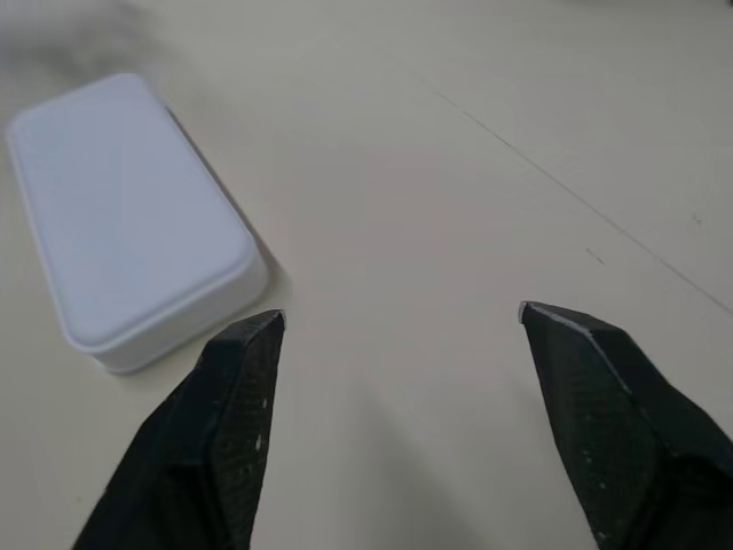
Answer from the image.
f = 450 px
### Give the depth of point <645, 393> relative to the camera.
About 6.2 cm.

### So how far away from us is point <104, 305> in this picture?
About 19.3 cm.

### Can you tell how far point <459, 516> is from the camera?
About 12.8 cm.

### How much distance lies between point <226, 489> and point <645, 393>, point to point?
About 6.0 cm.

### What is the Euclidean distance between point <104, 305> and point <107, 300>?
About 0.2 cm.

### Need depth of point <226, 489> from the camera.
About 6.2 cm.

### Estimate how far point <589, 499> lies from point <459, 516> in the physical scene.
About 6.6 cm.

